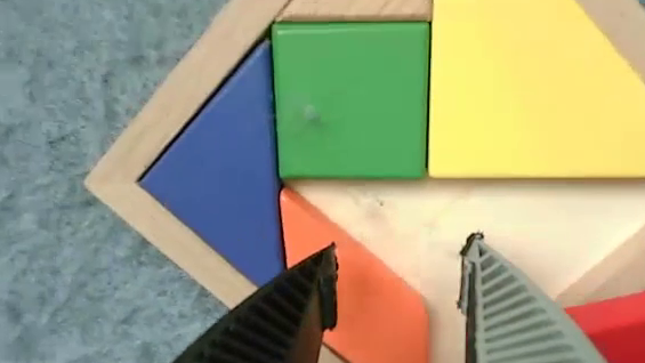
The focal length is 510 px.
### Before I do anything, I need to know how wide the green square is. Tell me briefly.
Something like 3.5 cm.

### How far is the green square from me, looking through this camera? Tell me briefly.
The depth is 11.7 cm.

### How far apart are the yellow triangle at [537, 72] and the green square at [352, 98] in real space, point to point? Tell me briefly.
I'd say 4.2 cm.

